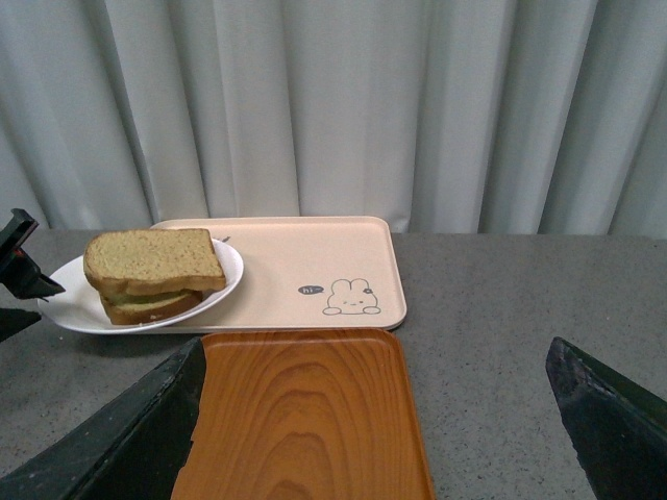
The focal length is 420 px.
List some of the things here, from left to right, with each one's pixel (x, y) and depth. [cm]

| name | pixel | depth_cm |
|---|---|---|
| bread sandwich | [139, 276] | 43.5 |
| pink rectangular tray | [300, 272] | 55.9 |
| brown wooden tray | [327, 414] | 36.6 |

